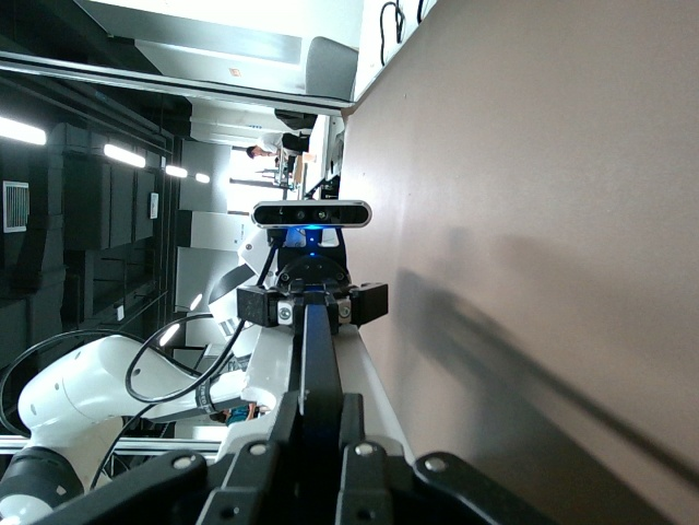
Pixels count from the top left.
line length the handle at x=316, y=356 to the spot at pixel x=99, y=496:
9.1 cm
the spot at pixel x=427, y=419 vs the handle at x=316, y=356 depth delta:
30.4 cm
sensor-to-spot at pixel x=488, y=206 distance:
37.9 cm
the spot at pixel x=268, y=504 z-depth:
9.3 cm
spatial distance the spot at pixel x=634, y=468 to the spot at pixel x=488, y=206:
23.1 cm
